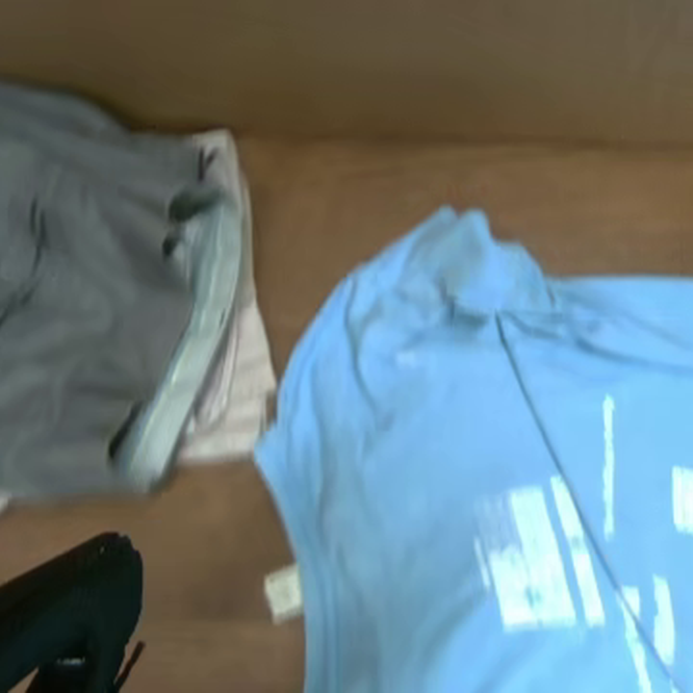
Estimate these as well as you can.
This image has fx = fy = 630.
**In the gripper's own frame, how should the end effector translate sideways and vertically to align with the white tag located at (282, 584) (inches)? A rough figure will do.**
4 in to the left and 10 in down

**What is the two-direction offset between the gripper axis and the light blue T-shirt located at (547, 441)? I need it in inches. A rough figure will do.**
3 in to the right and 8 in down

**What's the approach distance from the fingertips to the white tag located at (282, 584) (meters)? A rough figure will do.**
0.24 m

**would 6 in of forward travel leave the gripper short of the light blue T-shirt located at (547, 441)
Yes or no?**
Yes

